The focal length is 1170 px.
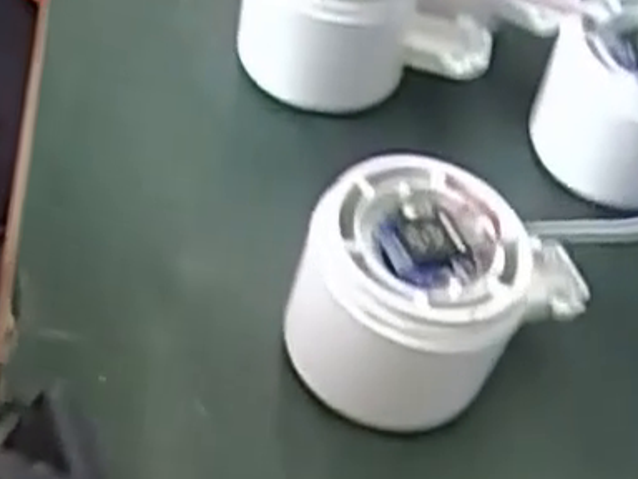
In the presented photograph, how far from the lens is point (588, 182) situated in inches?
15.71

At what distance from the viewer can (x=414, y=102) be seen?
1.359 feet

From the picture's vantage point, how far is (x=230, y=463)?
314 mm

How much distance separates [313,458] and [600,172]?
0.482 ft

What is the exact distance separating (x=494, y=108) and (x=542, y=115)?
2.6 centimetres

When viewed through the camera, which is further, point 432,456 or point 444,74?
point 444,74

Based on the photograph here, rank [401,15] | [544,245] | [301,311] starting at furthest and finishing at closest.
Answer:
[401,15], [544,245], [301,311]

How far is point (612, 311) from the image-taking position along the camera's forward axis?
1.103 ft

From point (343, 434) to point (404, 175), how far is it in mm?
73

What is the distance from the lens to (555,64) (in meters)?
0.40

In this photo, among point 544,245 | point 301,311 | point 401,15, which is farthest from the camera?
point 401,15

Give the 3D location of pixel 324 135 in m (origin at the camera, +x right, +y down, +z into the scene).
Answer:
(0.002, -0.036, 0.407)

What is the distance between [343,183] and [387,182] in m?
0.01

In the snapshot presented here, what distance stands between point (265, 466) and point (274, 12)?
0.15 metres

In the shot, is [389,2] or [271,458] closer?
[271,458]

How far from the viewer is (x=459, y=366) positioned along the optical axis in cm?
29.8

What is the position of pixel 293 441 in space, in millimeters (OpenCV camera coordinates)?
(-7, 54, 319)

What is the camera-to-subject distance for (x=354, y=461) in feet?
1.04

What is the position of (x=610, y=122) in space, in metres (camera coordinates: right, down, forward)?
(0.089, -0.036, 0.355)

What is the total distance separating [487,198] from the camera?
31.4 centimetres

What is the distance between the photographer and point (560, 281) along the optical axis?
13.17 inches

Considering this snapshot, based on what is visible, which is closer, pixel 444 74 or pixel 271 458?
pixel 271 458

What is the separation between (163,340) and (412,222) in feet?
0.26
